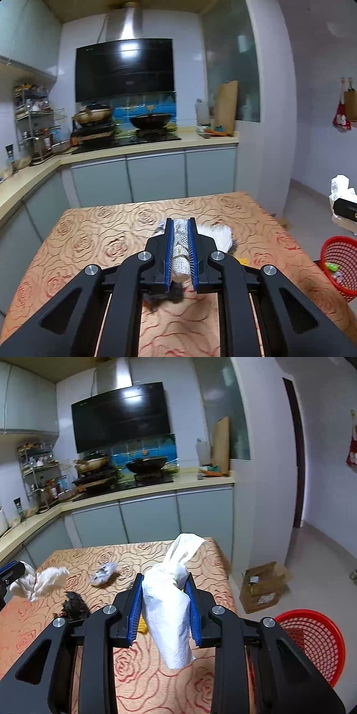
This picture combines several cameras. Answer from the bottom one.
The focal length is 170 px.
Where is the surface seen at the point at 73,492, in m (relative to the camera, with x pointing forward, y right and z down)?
(1.262, -0.923, -0.389)

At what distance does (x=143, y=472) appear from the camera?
1.174 m

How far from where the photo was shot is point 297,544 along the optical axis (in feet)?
5.230

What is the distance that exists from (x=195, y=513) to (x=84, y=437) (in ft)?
3.820

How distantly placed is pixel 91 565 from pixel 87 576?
0.061 metres

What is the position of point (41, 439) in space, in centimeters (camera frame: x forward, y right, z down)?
(94.7, -119.1, -87.5)

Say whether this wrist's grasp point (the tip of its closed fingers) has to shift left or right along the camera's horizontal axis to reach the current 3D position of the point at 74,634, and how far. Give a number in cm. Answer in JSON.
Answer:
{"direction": "left", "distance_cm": 3.8}

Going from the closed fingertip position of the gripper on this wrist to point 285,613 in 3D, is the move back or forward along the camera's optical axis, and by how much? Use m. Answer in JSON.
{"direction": "forward", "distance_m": 0.133}

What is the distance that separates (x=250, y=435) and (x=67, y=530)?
4.276 feet

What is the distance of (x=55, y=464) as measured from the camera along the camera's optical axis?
116.8 cm

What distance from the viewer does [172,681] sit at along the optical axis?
180mm

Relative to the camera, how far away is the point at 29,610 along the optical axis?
0.292 m

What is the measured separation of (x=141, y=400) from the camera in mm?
1068

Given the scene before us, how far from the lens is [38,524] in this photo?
0.705 m

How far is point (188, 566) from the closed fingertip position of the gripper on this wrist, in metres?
0.317

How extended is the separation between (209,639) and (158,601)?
41 mm

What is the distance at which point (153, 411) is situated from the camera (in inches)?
44.53

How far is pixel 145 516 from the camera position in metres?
1.068

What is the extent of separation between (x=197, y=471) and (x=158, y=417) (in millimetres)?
604

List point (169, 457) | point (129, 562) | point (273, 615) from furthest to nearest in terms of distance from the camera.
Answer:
1. point (169, 457)
2. point (273, 615)
3. point (129, 562)

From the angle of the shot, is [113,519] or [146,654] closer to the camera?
[146,654]

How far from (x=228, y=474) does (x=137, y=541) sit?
2.521 feet

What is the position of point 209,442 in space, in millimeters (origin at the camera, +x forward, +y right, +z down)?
(1378, 295, -860)

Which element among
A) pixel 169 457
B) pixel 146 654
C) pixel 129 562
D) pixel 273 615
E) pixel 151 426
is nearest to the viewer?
pixel 146 654

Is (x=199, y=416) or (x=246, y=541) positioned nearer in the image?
(x=246, y=541)

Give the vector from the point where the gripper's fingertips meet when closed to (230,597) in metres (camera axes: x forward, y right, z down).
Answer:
(0.195, 0.120, 0.091)
